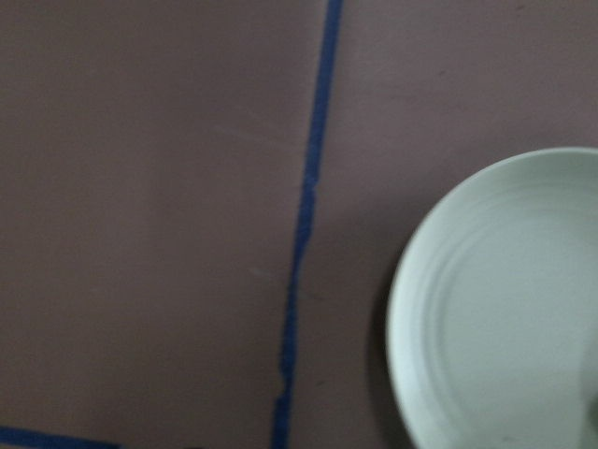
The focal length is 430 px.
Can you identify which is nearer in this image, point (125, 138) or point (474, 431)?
point (474, 431)

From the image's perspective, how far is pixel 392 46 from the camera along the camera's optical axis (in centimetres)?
28.9

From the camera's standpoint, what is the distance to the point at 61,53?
284 millimetres

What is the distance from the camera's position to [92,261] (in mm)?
268

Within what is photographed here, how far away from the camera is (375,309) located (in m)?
0.266

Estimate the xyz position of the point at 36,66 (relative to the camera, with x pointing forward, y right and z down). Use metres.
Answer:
(0.282, -0.173, -0.102)

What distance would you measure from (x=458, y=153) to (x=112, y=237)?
0.741 ft

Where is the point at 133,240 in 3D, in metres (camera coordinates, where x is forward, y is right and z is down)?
(0.270, -0.104, 0.011)

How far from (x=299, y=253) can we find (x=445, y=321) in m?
0.096

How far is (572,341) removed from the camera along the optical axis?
0.258 m

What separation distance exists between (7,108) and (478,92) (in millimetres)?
308

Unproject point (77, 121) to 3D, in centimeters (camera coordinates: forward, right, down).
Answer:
(27.8, -14.4, -6.6)

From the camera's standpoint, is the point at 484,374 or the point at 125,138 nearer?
the point at 484,374

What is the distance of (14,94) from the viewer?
280mm

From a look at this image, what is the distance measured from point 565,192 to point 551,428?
0.459 ft

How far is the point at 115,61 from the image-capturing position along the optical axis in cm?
28.4

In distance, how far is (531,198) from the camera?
26.2 centimetres

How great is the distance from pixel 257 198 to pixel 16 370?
17.8 centimetres

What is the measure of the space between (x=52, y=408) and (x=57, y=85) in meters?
0.202

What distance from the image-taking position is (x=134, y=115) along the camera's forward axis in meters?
0.279

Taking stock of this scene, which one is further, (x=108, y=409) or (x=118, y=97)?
(x=118, y=97)
